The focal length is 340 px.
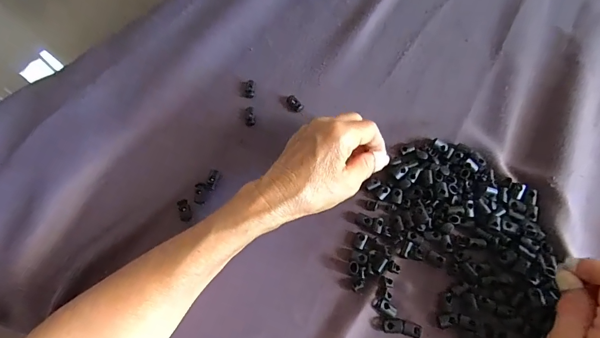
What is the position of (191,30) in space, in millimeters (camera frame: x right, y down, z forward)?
(-134, -171, 426)

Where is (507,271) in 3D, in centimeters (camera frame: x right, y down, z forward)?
(17.2, 8.5, 28.4)

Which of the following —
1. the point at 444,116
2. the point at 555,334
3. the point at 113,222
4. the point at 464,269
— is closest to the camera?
the point at 555,334

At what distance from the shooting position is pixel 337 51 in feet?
1.342

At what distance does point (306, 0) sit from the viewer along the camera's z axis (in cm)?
45.5

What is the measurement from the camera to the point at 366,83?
387 mm

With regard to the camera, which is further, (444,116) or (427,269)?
(444,116)

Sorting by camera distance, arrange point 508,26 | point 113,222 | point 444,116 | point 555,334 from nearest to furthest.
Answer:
point 555,334 < point 113,222 < point 444,116 < point 508,26

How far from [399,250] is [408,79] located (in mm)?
196

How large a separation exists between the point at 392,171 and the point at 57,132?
0.352m

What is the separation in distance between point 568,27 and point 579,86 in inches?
3.66

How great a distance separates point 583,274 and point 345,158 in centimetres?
18.3

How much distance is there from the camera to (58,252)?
32.2 centimetres

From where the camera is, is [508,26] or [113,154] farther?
[508,26]

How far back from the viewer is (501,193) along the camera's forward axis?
317mm

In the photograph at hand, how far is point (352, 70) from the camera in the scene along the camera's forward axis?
39.6cm

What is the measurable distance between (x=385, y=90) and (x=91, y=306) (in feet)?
1.104

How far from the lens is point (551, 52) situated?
0.385 m

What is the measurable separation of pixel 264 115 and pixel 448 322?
0.858 ft

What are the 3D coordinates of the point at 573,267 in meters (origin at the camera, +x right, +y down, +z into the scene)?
(0.197, 0.070, 0.247)

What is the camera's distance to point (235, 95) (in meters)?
0.388

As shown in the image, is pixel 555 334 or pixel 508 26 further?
pixel 508 26

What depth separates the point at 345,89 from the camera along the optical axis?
0.382m
